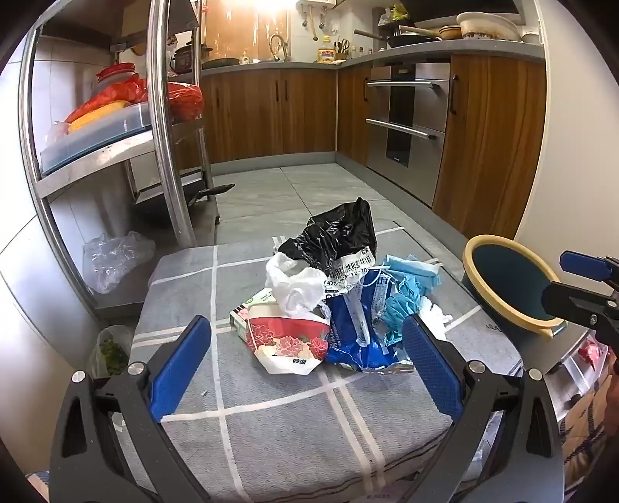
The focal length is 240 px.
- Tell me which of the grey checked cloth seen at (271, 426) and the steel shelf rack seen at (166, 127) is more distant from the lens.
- the steel shelf rack
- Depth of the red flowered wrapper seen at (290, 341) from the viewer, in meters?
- about 0.240 meters
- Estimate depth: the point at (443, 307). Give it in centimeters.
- about 30.5 centimeters
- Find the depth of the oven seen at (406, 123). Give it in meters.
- about 0.875 meters
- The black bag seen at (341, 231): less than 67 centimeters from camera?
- yes
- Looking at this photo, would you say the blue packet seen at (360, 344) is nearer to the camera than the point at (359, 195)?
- yes
